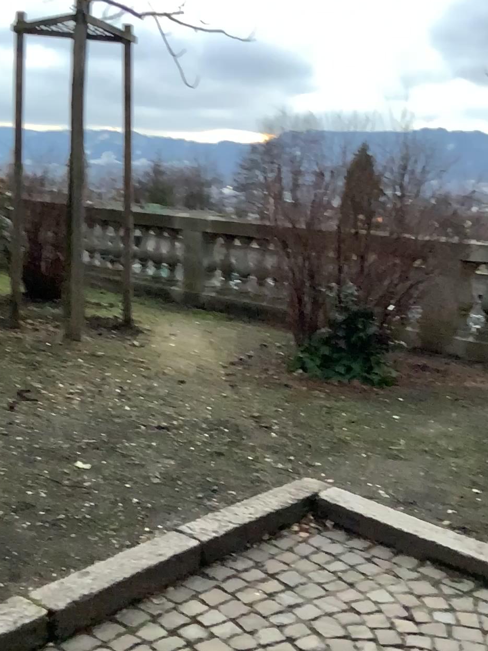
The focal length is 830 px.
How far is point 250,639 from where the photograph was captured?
2.65m

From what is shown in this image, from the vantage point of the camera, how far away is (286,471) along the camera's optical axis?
3902mm

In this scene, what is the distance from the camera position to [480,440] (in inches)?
177

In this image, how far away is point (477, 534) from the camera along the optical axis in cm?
335

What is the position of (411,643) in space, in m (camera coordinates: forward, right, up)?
(2.67, 0.55, -1.05)

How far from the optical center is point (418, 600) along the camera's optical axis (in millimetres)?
2949

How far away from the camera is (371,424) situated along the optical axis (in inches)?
183

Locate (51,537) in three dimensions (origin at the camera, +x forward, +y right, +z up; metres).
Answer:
(3.05, -0.72, -0.80)

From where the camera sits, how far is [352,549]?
132 inches

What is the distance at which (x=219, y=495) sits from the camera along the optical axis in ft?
11.7

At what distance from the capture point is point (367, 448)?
4.29 metres

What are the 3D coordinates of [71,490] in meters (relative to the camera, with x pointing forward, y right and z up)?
(3.45, -0.73, -0.70)
